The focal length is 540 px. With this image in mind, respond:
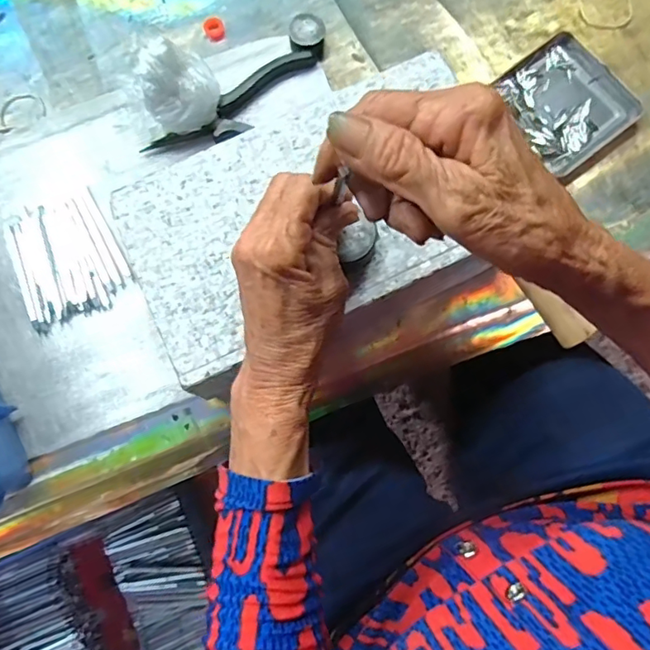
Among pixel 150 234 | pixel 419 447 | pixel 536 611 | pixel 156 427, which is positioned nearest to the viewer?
pixel 536 611

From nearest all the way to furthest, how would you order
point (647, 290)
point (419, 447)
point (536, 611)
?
point (647, 290) < point (536, 611) < point (419, 447)

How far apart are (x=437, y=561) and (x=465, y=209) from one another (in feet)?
0.818

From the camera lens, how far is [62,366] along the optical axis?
15.87 inches

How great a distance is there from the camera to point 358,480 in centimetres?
44.1

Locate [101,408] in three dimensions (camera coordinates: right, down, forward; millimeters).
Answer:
(-165, 62, 396)

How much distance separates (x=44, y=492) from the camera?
0.394 metres

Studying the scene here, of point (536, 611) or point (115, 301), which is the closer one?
point (536, 611)

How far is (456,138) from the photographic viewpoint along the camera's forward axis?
0.204 m

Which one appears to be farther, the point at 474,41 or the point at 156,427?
the point at 474,41

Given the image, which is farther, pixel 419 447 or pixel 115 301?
pixel 419 447

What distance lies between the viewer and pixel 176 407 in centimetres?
39.9

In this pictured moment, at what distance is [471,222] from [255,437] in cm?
15.3

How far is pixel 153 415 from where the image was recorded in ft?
1.307

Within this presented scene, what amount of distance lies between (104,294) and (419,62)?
0.936 ft

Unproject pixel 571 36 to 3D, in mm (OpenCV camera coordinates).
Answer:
(203, -238, 442)

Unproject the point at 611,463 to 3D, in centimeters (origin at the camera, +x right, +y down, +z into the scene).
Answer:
(23.1, 11.2, 43.1)

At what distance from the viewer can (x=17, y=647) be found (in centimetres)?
57.8

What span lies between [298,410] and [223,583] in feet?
0.305

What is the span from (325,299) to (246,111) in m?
0.251

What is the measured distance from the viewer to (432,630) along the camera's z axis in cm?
29.3

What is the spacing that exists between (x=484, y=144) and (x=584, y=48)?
1.071ft

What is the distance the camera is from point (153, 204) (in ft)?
1.134
